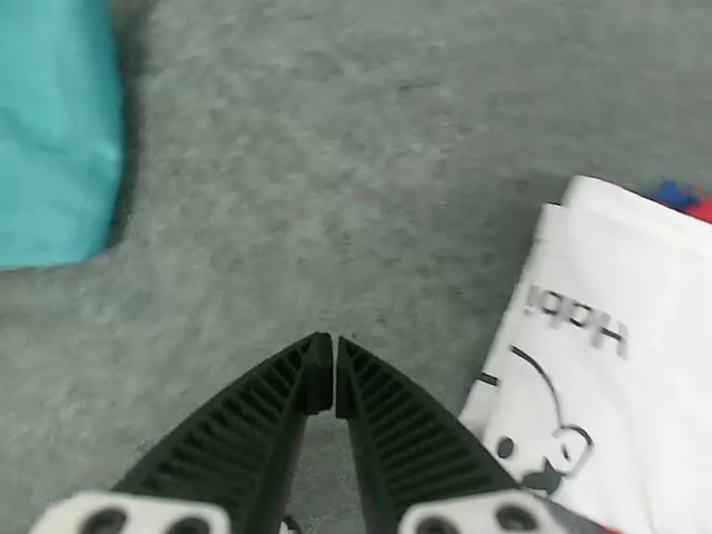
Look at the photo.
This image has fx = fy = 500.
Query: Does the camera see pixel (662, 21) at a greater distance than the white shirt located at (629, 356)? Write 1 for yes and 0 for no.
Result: 1
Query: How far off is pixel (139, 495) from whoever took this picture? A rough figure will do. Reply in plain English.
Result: Along the camera's viewing axis, pixel (139, 495) is 0.08 m out.
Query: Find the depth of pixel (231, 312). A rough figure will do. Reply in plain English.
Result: The distance between the lens and pixel (231, 312) is 0.27 m.
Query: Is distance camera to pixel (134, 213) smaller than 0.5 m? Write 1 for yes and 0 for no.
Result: 1
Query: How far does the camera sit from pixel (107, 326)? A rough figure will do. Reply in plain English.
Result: Relative to the camera, pixel (107, 326) sits at a depth of 0.26 m.
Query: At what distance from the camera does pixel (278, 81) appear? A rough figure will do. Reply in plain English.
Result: The picture puts pixel (278, 81) at a depth of 0.27 m.
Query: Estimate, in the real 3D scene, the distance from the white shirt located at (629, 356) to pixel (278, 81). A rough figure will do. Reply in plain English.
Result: The Euclidean distance from the white shirt located at (629, 356) to pixel (278, 81) measures 0.23 m.
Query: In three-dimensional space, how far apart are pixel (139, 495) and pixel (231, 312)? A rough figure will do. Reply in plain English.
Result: distance from pixel (139, 495) to pixel (231, 312) is roughly 0.20 m
